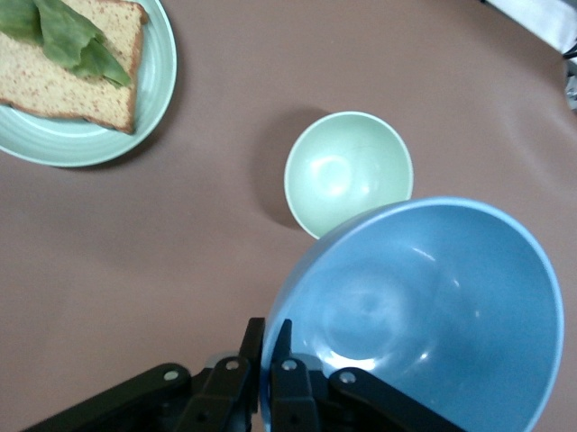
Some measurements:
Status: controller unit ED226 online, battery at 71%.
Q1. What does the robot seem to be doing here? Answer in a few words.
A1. gripping a bowl by its rim

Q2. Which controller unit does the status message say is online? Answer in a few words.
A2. unit ED226

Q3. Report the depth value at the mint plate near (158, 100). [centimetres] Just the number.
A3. 33.3

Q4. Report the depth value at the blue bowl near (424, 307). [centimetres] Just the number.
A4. 19.6

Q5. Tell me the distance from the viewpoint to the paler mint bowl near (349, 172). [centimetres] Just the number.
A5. 39.3

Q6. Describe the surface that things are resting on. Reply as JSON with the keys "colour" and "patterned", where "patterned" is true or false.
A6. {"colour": "brown", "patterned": false}

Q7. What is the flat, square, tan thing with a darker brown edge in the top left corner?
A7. It looks like a slice of bread.

